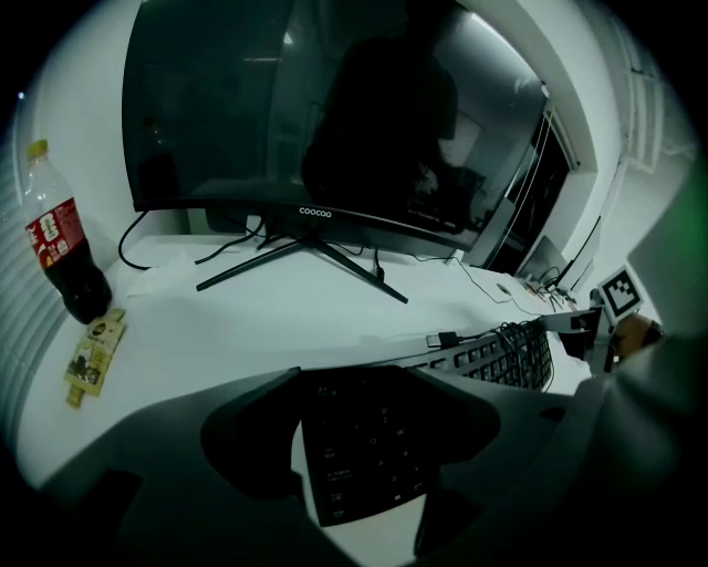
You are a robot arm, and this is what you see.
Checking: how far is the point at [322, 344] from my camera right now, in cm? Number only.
18.8
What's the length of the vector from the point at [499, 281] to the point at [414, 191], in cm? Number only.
56.2
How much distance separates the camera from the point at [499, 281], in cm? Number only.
50.8
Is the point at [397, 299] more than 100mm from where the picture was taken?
Yes.
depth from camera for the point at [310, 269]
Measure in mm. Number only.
289
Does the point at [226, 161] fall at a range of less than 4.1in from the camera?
No.
